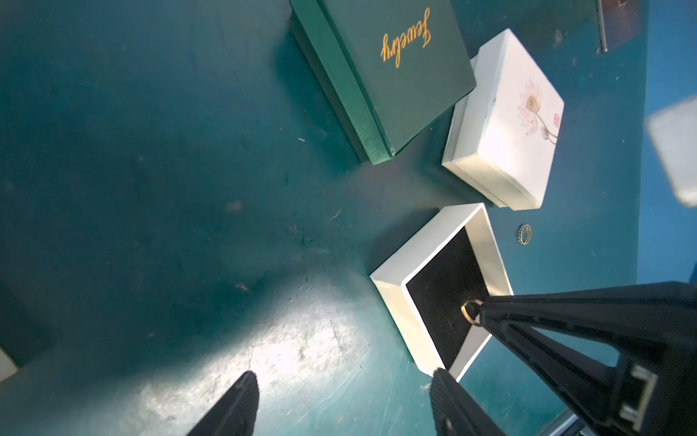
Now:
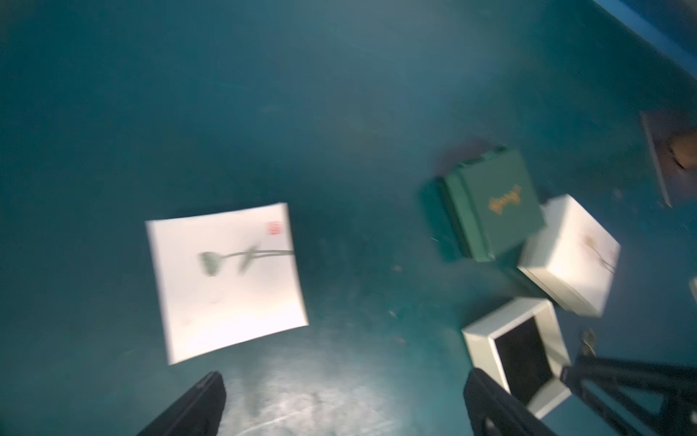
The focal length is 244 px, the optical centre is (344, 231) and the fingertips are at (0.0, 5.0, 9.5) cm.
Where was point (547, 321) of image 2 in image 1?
[481, 233]
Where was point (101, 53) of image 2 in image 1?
out of view
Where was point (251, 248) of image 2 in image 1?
out of view
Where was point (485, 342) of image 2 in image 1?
[397, 290]
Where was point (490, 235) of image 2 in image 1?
[386, 110]
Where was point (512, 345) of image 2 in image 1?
[436, 277]
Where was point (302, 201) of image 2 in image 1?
out of view
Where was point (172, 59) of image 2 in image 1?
out of view
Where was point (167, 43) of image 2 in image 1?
out of view
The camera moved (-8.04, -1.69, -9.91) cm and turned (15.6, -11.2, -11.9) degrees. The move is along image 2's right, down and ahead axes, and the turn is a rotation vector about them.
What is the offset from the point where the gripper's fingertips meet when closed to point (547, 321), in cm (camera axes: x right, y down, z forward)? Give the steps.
Same point in image 1: (481, 233)
Lens distortion: small, but non-square pixels can throw off triangulation
Depth ≈ 24.4 cm
Right of the camera ≈ 20.3 cm
Down from the camera ≈ 8.4 cm
Offset = (right, down, depth) − fingertips = (20.3, 8.4, 24.4) − (0.0, 5.0, 9.5) = (20.3, 3.4, 14.9) cm
Would the fingertips close on that exact spot? no
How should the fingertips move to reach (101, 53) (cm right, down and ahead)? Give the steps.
Same point in image 1: out of view, so can't triangulate
Depth ≈ 17.7 cm
Right of the camera ≈ -17.6 cm
Down from the camera ≈ -12.1 cm
Offset = (right, down, depth) − fingertips = (-17.6, -12.1, 17.7) − (0.0, 5.0, 9.5) = (-17.6, -17.1, 8.2) cm
Would the fingertips close on that exact spot? no
